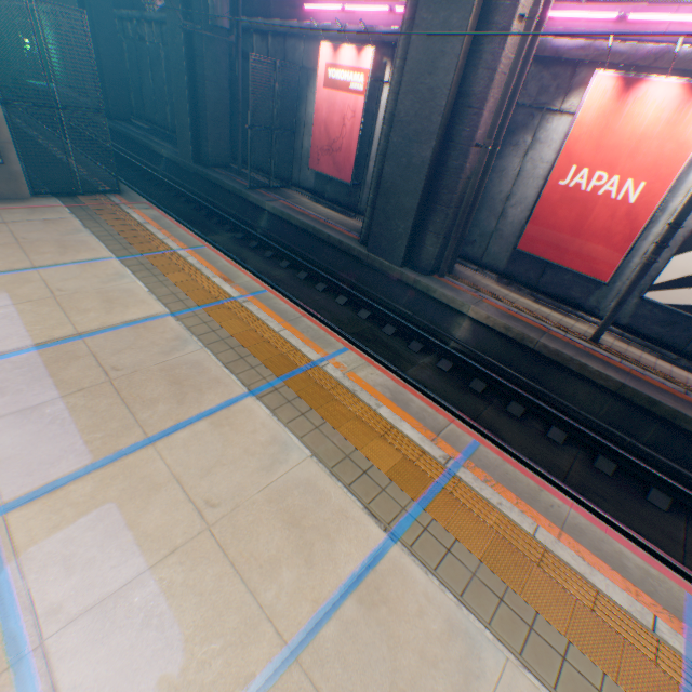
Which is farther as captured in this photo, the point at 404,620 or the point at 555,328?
the point at 555,328

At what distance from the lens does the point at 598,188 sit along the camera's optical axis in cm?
884

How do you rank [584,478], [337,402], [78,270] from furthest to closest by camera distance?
1. [78,270]
2. [584,478]
3. [337,402]

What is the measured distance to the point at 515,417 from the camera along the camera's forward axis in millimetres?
8242

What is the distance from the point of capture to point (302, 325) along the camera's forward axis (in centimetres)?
764

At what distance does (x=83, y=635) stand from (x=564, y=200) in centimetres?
1227

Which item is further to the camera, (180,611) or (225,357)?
(225,357)

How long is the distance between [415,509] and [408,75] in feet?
34.3

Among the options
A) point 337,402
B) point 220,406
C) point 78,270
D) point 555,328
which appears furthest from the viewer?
point 555,328

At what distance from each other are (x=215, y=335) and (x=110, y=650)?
4795mm

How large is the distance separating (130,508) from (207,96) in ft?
62.4

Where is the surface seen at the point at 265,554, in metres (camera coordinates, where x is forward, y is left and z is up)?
(3.80, 0.88, -2.29)

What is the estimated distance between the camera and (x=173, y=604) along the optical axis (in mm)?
3311

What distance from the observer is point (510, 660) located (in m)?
3.41

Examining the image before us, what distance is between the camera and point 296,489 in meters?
4.47

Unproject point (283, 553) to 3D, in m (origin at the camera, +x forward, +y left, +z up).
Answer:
(3.84, 0.69, -2.30)

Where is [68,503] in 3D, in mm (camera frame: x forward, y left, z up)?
(3877, 3108, -1763)

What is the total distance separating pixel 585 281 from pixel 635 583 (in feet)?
27.7

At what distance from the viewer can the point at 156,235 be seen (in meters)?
10.2

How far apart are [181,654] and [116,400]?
3.43 m

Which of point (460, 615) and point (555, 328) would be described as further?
point (555, 328)

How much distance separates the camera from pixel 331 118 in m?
13.8

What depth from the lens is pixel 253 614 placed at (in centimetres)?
335
